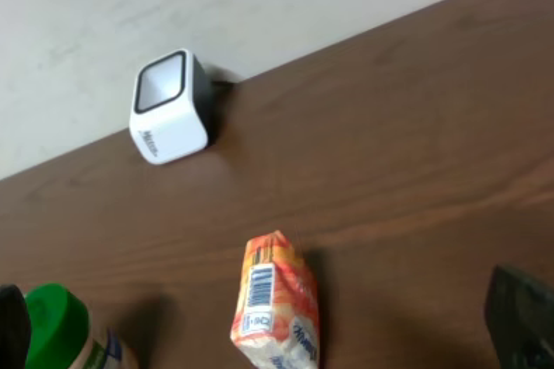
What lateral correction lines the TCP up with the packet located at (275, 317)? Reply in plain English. Taken left-right from the claw, the packet located at (275, 317) is located 1.4 cm to the right.
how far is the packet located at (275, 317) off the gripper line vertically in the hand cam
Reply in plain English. Aligning the fingers with the packet located at (275, 317), as seen in the wrist camera, takes a vertical move of 9.8 cm down.
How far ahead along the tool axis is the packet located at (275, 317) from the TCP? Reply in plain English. In the pointing direction, the distance still to close between the jaws and the packet located at (275, 317) is 9.9 cm.
